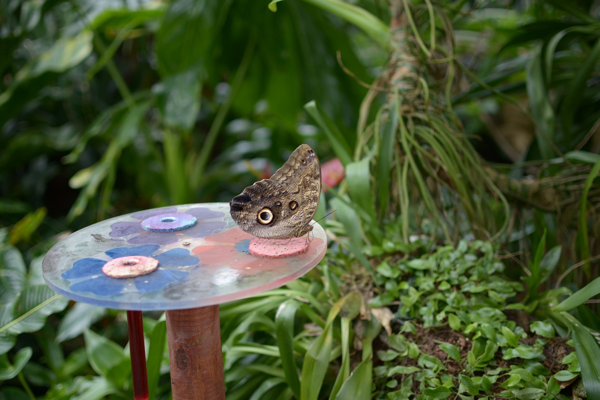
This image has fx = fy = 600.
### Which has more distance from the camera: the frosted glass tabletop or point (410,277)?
Point (410,277)

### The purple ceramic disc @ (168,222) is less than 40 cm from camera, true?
No

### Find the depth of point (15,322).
Roughly 92.9 cm

